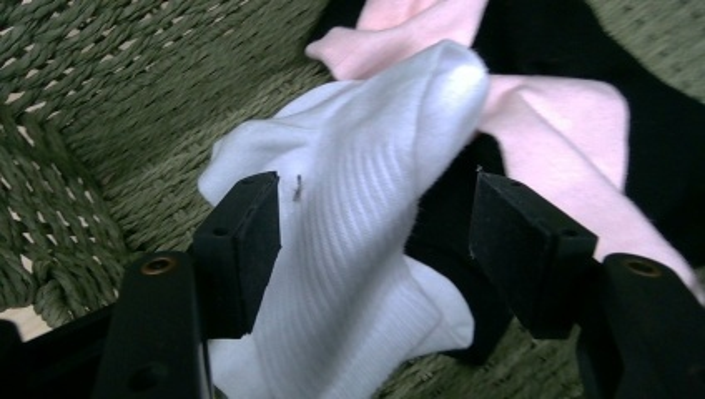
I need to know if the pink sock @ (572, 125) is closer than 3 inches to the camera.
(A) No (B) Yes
(A) No
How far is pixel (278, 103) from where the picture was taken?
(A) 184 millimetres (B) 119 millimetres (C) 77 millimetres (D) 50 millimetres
(A) 184 millimetres
